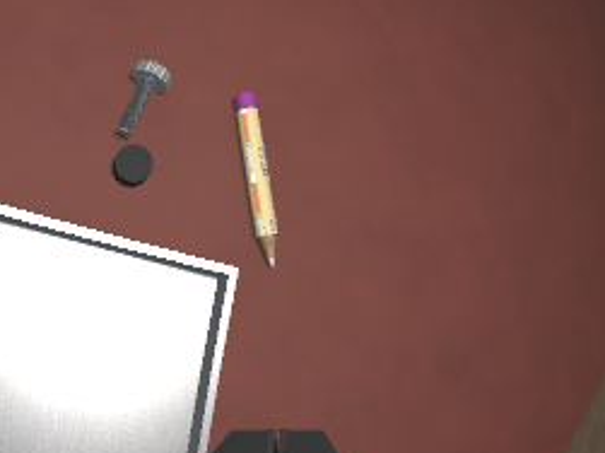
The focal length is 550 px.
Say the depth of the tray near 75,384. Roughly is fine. 0.34 m
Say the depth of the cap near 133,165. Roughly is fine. 0.37 m
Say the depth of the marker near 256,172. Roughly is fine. 0.41 m
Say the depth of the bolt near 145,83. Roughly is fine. 0.38 m
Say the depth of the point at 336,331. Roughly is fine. 0.43 m
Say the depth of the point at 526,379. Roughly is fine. 0.51 m
